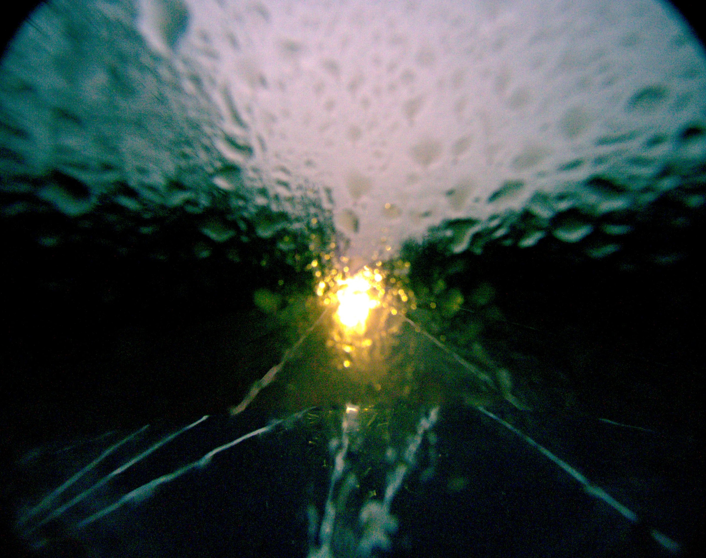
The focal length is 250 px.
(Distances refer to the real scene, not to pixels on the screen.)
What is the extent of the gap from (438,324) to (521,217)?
81.0 feet

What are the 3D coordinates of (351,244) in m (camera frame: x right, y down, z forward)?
(-0.56, -7.63, 51.05)

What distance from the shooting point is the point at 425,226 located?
128 feet

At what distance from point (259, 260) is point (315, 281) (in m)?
24.4

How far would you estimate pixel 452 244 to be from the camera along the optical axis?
132ft

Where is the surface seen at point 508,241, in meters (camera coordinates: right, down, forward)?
(14.70, -3.83, 23.56)

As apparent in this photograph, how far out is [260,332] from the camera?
8447 mm

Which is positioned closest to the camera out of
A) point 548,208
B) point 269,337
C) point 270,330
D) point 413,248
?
point 269,337

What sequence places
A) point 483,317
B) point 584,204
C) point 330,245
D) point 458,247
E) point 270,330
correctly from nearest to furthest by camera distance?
point 270,330 → point 483,317 → point 584,204 → point 458,247 → point 330,245

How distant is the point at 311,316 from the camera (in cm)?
1201

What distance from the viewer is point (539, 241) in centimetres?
2127

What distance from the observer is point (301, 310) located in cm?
1408

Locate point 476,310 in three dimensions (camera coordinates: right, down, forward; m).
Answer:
(6.28, 1.48, 12.78)

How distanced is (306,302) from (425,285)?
106 ft

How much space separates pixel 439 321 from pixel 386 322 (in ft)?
6.53

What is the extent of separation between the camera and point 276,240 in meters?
32.6

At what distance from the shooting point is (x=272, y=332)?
8273 millimetres

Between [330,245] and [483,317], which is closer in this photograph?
[483,317]

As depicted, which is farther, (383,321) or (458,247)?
(458,247)

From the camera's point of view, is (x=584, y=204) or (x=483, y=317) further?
(x=584, y=204)

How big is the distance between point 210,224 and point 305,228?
28.7 metres

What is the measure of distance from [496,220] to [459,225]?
8.86m

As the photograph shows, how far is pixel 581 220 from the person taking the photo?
1849 centimetres
